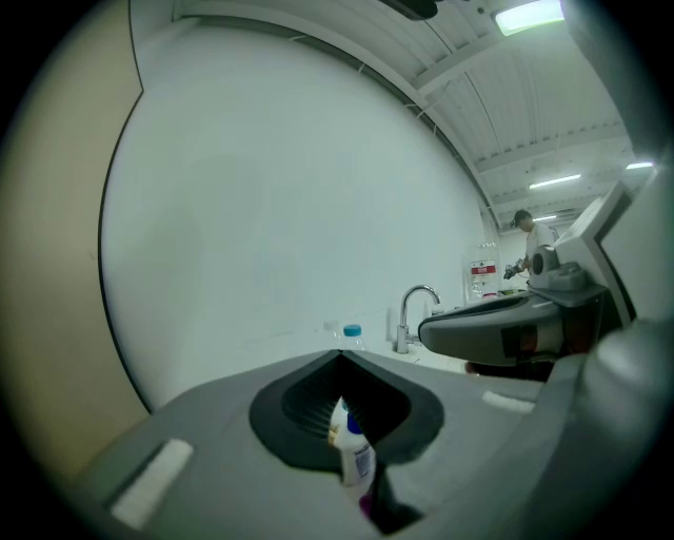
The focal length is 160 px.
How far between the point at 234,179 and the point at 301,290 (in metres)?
0.357

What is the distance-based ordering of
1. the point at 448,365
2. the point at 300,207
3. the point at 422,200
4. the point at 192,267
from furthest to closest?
the point at 422,200 > the point at 448,365 > the point at 300,207 > the point at 192,267

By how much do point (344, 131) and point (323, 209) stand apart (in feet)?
1.481

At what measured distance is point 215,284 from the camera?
315 mm

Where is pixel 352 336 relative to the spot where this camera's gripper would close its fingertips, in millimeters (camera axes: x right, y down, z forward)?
(16, 62, 150)

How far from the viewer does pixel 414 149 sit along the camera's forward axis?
95.2cm

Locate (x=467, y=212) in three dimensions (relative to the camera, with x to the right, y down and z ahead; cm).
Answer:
(155.9, -69.5, 155.3)

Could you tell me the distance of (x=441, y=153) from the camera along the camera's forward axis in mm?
1373

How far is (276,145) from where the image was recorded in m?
0.416

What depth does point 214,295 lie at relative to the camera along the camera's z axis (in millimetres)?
311

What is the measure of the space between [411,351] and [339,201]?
2.035 feet

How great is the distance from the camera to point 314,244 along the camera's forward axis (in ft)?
1.517

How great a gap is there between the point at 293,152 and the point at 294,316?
518 mm

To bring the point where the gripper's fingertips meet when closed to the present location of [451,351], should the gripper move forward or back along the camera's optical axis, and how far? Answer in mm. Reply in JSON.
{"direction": "back", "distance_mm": 19}

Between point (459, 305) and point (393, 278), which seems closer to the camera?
point (393, 278)

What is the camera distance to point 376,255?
59.8cm

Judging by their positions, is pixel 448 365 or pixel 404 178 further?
pixel 404 178

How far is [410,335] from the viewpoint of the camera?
53.8 cm

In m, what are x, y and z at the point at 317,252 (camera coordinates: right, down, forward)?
(-0.061, -0.051, 0.466)

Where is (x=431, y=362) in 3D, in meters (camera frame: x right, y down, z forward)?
(0.382, 0.380, 0.545)

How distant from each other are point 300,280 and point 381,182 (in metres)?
0.578

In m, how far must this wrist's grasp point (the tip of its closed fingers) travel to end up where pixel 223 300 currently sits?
0.348

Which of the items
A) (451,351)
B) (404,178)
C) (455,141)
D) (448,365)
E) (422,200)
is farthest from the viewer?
(455,141)

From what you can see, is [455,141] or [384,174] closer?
[384,174]

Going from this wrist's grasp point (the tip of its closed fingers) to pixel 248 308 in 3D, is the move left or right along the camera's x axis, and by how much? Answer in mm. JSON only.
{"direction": "left", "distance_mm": 226}

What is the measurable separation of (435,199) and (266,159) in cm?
111.7

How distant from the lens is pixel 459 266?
1.156 metres
